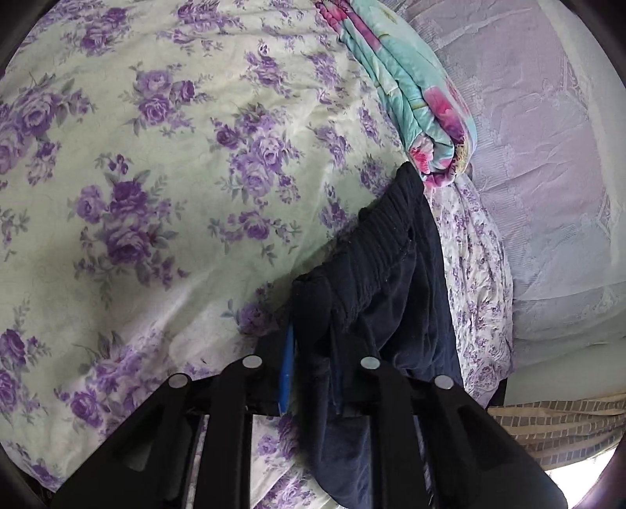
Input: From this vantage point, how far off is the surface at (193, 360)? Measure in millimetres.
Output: 98 mm.
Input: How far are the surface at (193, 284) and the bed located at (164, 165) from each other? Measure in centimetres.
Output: 6.3 cm.
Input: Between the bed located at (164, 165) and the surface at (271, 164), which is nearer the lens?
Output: The bed located at (164, 165).
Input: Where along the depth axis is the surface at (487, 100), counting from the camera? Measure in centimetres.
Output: 44.5 cm.
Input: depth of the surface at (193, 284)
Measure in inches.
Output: 4.2 in.
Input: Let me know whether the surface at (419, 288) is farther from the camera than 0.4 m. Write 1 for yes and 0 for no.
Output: 0
